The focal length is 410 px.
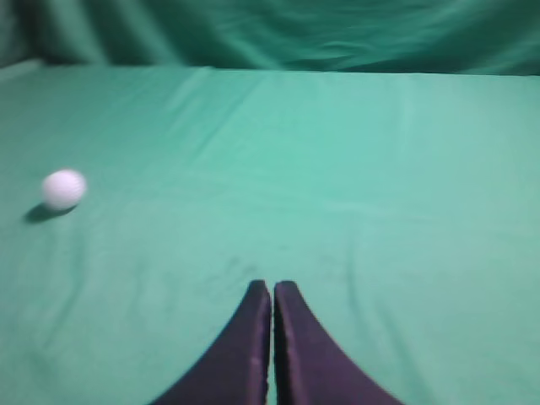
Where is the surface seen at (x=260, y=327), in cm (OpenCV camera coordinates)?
(-0.2, 3.0, 8.9)

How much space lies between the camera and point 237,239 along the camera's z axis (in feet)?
1.259

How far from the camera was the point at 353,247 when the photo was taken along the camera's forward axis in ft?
1.176

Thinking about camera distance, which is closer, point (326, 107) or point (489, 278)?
point (489, 278)

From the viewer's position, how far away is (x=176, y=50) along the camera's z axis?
811mm

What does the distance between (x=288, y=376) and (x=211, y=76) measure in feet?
2.322

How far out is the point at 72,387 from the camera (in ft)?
0.923

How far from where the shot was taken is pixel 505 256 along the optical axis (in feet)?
1.087

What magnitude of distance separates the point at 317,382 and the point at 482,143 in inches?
18.27

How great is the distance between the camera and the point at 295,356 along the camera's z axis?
0.078m

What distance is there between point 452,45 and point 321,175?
0.339m

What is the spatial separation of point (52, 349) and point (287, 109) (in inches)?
16.14

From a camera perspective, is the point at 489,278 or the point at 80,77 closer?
the point at 489,278

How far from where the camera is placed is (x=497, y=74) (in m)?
0.622

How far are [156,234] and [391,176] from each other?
24.6cm

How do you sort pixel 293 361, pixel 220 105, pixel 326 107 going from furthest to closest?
pixel 220 105 > pixel 326 107 > pixel 293 361

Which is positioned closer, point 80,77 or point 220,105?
point 220,105

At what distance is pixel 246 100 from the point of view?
2.075 ft

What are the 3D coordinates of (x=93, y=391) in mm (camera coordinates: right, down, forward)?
(-119, 136, 278)

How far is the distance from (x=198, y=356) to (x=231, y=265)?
0.086 meters

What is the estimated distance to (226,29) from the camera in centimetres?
75.1

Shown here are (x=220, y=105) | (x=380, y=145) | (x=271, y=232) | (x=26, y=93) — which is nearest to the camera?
(x=271, y=232)

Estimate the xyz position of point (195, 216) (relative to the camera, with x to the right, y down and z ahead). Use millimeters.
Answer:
(-77, 29, 418)
